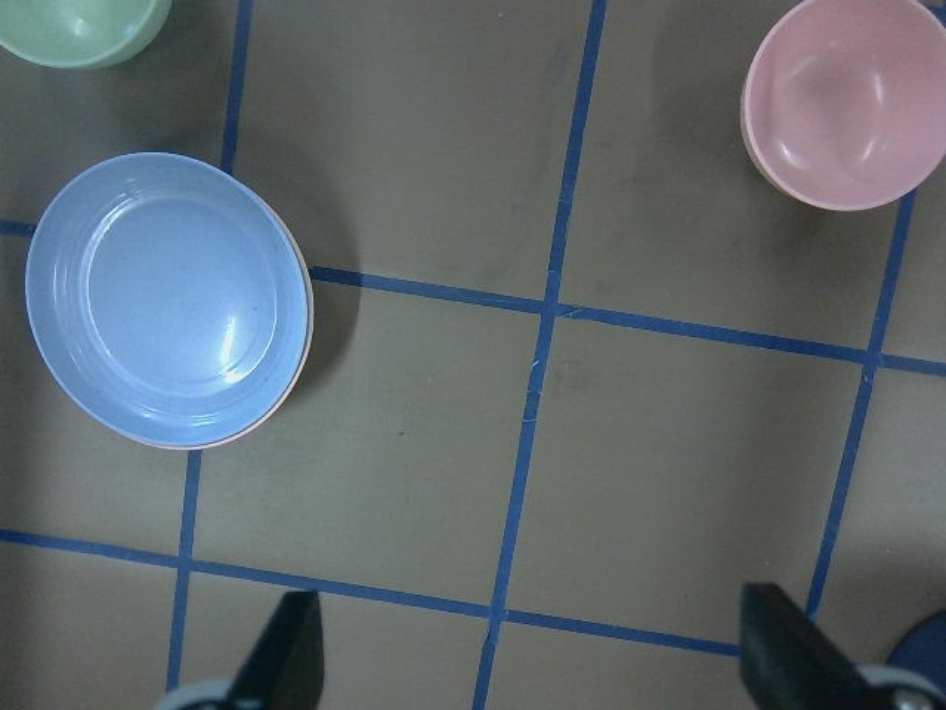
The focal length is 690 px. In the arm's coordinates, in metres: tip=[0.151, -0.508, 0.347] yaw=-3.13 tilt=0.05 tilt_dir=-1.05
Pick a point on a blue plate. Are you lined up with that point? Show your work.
Blue plate: at (169, 289)
Going straight down, the gripper lands at: (505, 400)
Offset right in the picture ≈ -0.243 m
Offset up in the picture ≈ 0.089 m
Picture right, in the arm's axes = (cos(yaw), sin(yaw)) = (cos(-3.13), sin(-3.13)) = (-1.000, -0.012)
Picture up, in the arm's axes = (-sin(yaw), cos(yaw)) = (0.012, -1.000)
Move = offset right × picture right + offset up × picture up = -0.243 × (-1.000, -0.012) + 0.089 × (0.012, -1.000) = (0.244, -0.086) m
Goal = tip + move = (0.151, -0.508) + (0.244, -0.086) = (0.395, -0.594) m
Length of the move = √(0.244² + (-0.086)²) = 0.259 m
Lined up (within 0.02 m)? 0.259 ≥ 0.02, so no
